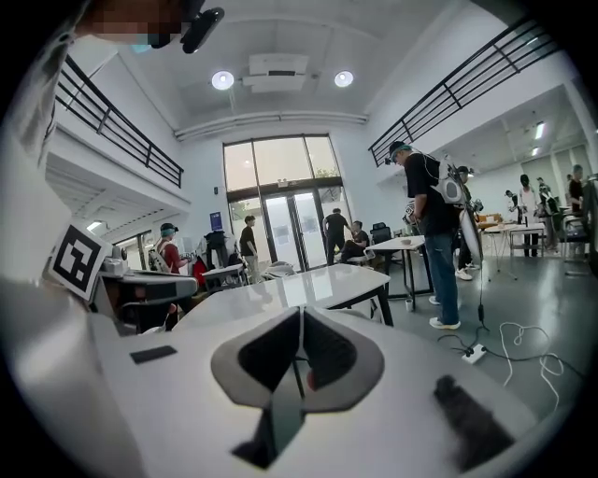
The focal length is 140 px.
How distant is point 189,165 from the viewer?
133.90 inches

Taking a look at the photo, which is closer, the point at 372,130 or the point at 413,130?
the point at 413,130

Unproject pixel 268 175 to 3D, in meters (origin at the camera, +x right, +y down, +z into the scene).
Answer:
(-1.017, -2.009, 4.077)

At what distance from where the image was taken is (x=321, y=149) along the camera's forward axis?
4.493 meters

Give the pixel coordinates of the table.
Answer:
(308,285)

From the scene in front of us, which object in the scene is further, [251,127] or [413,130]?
[251,127]

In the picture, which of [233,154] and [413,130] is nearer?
[413,130]

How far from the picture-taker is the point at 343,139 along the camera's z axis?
4.304 metres

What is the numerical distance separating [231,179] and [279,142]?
6.881 feet

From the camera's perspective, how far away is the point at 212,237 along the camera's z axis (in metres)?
3.102

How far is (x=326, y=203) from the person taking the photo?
14.362 feet

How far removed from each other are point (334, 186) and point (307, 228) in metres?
1.696

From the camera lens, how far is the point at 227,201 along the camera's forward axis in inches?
148.26

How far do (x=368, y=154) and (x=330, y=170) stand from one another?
64.52 inches

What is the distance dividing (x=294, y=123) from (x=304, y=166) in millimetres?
1609

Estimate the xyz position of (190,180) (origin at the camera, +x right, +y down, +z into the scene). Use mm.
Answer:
(-3342, -1780, 3402)

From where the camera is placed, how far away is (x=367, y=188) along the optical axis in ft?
14.090

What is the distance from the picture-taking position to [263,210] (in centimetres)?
399.1
